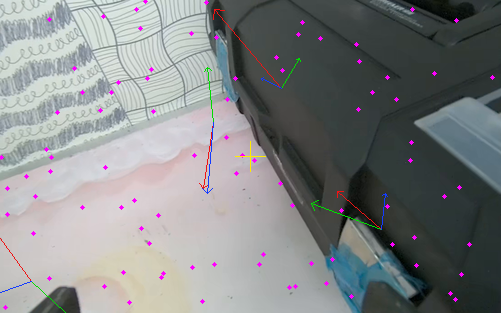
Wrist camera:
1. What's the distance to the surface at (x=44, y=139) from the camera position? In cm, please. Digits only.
46.7
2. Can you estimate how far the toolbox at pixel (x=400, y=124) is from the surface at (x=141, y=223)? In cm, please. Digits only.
30.1
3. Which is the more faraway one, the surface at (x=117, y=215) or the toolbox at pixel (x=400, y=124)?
surface at (x=117, y=215)
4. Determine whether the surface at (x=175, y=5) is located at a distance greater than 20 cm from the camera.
yes
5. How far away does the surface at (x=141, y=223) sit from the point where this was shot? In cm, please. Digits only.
36.1
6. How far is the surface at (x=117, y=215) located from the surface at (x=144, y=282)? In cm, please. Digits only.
9.7
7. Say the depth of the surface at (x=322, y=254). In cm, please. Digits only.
30.8
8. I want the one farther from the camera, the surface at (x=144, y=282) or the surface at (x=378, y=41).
surface at (x=144, y=282)
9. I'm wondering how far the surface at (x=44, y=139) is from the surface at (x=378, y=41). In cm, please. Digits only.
50.1
